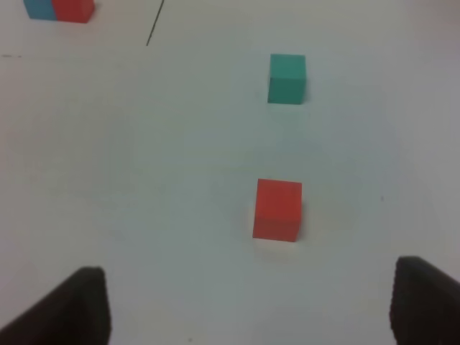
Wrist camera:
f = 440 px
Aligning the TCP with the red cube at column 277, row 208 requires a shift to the right.
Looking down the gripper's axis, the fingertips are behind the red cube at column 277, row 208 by 236 mm.
